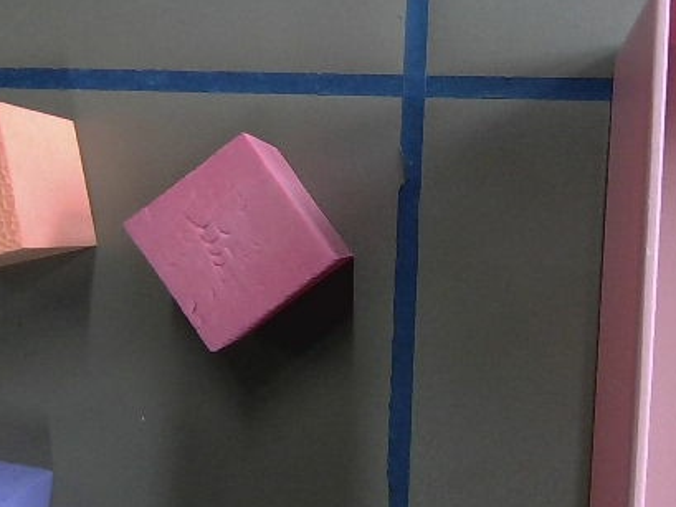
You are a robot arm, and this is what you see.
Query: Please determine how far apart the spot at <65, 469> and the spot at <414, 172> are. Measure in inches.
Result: ~8.5 inches
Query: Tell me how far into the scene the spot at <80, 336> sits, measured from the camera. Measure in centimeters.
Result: It's roughly 36.8 centimeters from the lens.
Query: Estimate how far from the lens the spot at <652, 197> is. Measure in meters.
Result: 0.232 meters, roughly.
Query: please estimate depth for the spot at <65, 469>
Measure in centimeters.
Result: 37.2 centimeters.
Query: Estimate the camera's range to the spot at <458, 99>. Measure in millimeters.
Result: Somewhere near 338 millimeters.
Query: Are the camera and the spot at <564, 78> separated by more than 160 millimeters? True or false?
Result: True.
